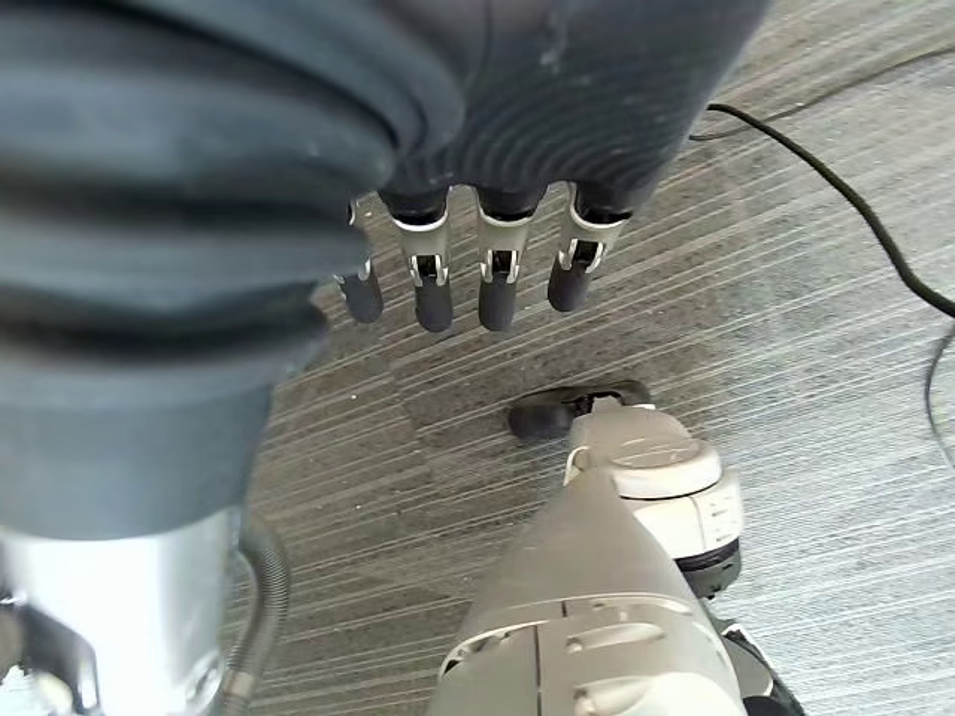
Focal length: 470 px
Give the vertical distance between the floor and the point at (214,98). 23.4 in.
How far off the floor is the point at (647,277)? 0.0 in.
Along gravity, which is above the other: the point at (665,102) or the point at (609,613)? The point at (665,102).
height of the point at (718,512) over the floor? 13.1 in.
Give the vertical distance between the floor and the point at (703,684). 19.5 in.
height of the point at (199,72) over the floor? 23.4 in.
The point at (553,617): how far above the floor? 18.6 in.
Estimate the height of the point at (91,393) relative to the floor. 23.5 in.
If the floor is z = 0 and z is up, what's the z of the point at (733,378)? 0.0 in.
